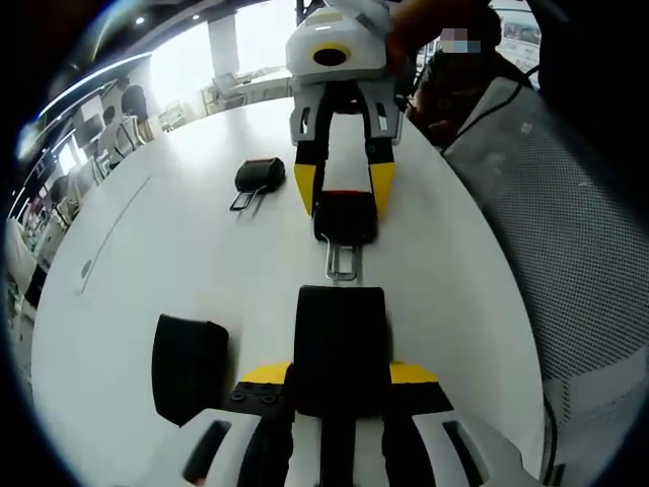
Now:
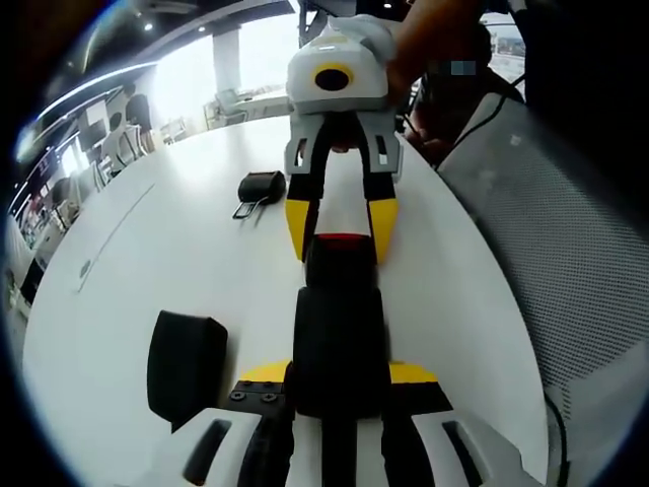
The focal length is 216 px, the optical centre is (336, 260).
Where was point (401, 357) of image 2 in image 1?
[401, 357]
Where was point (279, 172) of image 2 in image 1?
[277, 159]
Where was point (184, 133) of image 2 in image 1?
[182, 119]
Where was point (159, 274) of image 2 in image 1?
[159, 271]
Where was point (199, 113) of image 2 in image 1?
[197, 98]
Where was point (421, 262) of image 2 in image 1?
[426, 254]
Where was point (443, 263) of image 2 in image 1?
[449, 256]
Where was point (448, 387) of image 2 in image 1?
[449, 387]
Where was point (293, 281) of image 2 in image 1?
[295, 277]
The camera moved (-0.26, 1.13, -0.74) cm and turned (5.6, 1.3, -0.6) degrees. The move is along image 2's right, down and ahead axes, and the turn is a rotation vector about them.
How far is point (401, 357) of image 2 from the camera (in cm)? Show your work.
In image 1: (401, 357)
Lens distortion: too large to triangulate
Estimated depth ≈ 12.6 cm
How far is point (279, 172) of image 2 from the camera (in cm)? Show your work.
In image 1: (277, 159)
Lens distortion: too large to triangulate
Estimated depth ≈ 24.1 cm
